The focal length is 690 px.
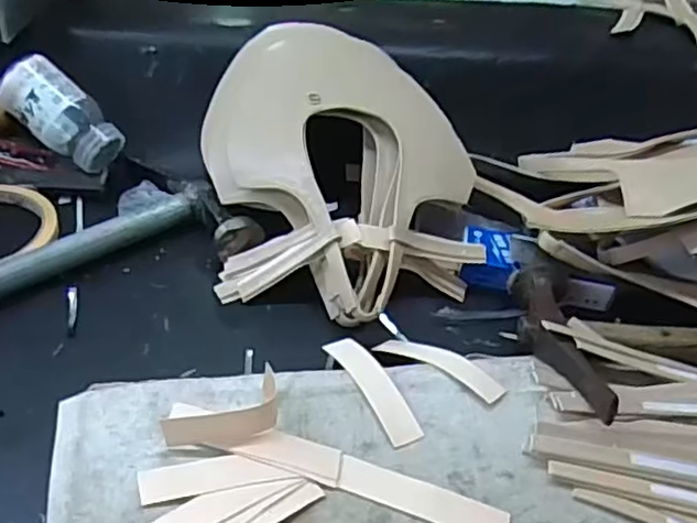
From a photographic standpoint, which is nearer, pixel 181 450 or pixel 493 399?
pixel 181 450

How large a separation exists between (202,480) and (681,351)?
0.28 metres

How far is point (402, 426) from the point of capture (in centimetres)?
36.2

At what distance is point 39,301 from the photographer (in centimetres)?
43.7

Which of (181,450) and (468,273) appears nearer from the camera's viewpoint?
(181,450)

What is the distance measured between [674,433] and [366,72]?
1.106 ft

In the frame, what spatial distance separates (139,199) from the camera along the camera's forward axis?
1.664 feet

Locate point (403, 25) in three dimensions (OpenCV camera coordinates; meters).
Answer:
(0.050, -0.213, 0.634)

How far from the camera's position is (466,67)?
0.60 metres

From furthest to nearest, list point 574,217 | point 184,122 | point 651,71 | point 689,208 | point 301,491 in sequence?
point 651,71 > point 184,122 > point 574,217 > point 689,208 > point 301,491

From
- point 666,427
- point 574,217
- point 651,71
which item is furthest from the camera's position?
point 651,71

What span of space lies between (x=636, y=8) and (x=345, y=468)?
55.6cm

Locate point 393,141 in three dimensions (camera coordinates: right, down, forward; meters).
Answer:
(0.033, -0.087, 0.506)

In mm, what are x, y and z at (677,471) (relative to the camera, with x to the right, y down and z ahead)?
(165, 106, 348)

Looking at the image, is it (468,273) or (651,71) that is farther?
(651,71)

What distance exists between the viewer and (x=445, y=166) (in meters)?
0.51

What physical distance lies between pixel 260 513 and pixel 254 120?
11.07 inches

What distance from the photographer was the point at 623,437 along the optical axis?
0.36 m

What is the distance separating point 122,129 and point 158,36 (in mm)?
93

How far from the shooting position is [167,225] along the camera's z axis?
48.5 cm

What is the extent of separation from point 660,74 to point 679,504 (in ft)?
1.39

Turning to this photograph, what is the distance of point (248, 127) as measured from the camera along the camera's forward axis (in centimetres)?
49.0

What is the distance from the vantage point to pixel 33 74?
499 millimetres
